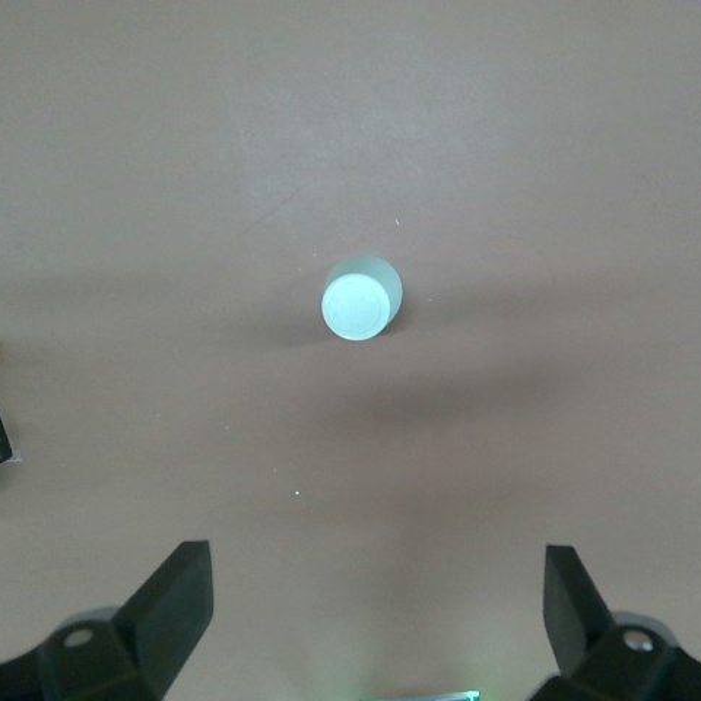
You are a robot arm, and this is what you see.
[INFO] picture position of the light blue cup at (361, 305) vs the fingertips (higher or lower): higher
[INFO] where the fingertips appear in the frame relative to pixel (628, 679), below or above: above
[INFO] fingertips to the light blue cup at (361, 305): 0.318 m
